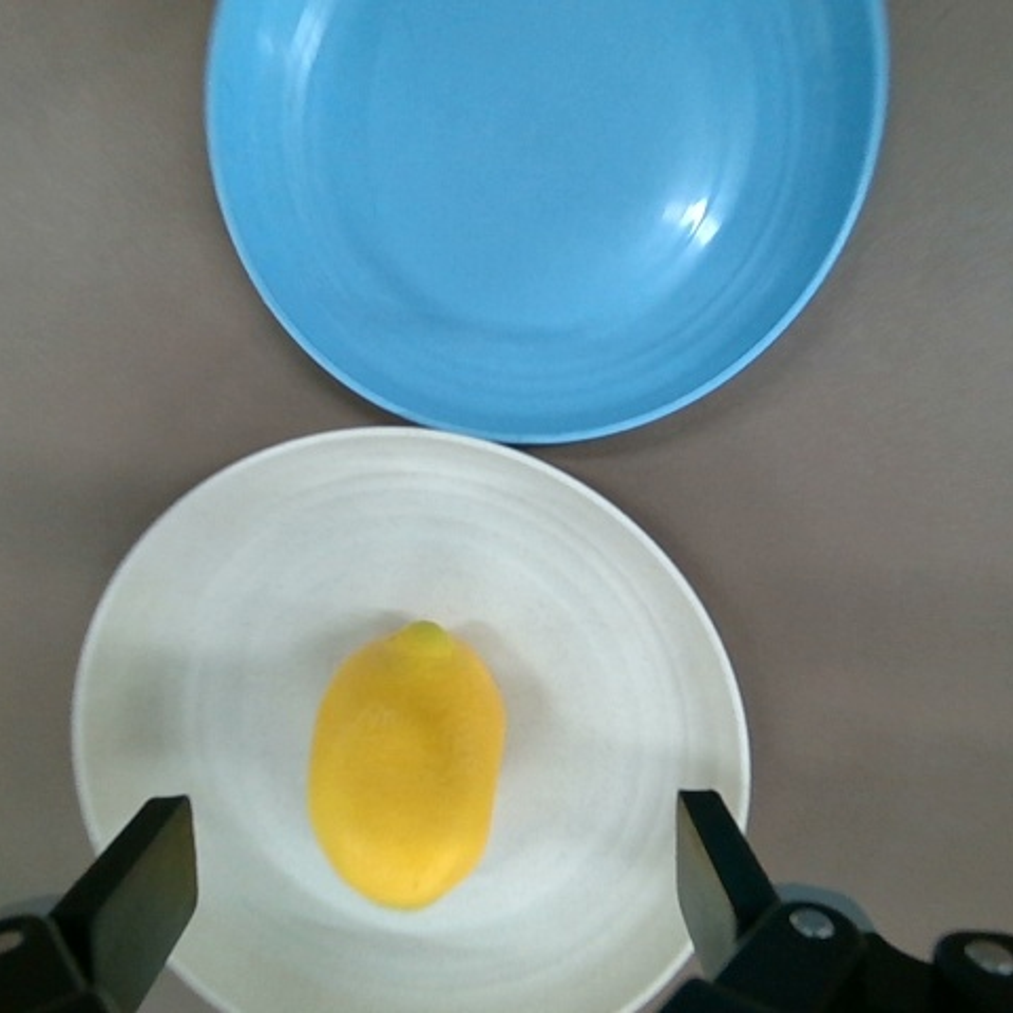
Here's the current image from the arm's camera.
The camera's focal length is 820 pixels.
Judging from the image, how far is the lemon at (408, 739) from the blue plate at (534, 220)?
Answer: 16.5 cm
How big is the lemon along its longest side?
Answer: 8.3 cm
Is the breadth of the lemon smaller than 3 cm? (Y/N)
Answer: N
